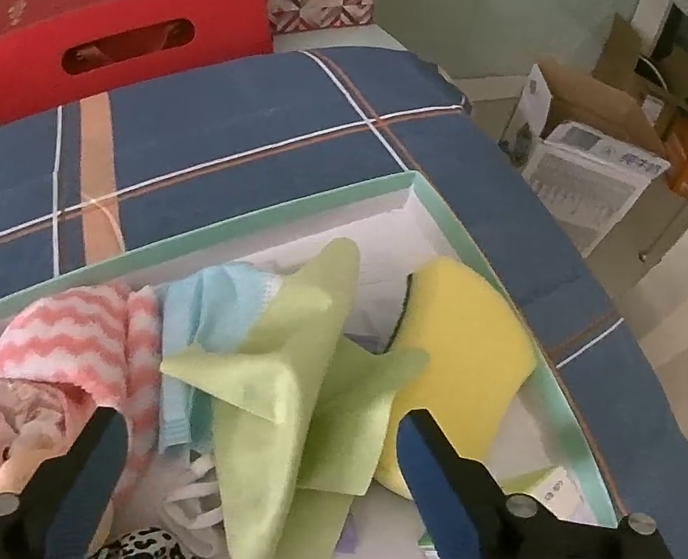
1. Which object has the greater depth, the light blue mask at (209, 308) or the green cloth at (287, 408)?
The light blue mask
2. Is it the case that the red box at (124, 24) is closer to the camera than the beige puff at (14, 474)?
No
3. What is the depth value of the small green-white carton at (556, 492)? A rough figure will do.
Roughly 14 cm
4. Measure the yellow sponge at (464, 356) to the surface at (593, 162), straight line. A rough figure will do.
Roughly 48 cm
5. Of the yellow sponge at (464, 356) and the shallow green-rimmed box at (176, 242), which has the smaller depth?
The yellow sponge
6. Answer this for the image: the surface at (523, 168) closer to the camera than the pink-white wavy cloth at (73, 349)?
No
